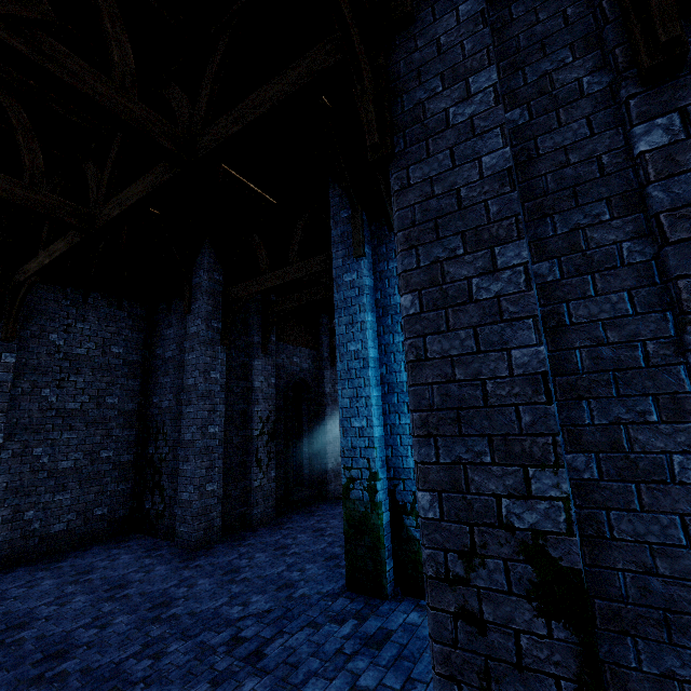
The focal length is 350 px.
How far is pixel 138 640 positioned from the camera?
5.00 meters

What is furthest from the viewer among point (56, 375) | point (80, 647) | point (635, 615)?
point (56, 375)

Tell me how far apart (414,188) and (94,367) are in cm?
1093

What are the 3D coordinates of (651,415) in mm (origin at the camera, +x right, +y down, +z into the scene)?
(2056, 468, 2320)

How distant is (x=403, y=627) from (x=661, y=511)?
4323 mm

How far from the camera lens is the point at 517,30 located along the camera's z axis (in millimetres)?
3246

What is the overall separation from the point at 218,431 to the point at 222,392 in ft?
3.56

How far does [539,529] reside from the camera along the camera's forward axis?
7.04ft

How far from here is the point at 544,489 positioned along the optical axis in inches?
85.0

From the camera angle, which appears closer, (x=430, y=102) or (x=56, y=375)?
(x=430, y=102)

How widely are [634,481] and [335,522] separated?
9.53m

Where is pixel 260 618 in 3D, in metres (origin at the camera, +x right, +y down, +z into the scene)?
(-1.34, 4.30, 5.45)

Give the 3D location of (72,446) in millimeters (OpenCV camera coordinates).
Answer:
(-7453, 2760, 9445)

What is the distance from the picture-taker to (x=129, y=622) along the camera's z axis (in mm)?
5492

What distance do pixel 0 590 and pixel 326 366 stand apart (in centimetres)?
1052

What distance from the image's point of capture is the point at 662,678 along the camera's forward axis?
2107mm

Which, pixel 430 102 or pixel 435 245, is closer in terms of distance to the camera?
pixel 435 245

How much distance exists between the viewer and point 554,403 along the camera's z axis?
7.73ft

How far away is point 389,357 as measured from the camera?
6758 mm

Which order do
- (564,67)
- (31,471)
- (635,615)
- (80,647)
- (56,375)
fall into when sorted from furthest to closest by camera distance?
(56,375) > (31,471) > (80,647) > (564,67) > (635,615)

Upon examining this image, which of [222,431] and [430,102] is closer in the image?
[430,102]

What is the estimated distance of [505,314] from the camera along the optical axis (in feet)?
8.02

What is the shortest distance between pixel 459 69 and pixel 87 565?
11.3 meters
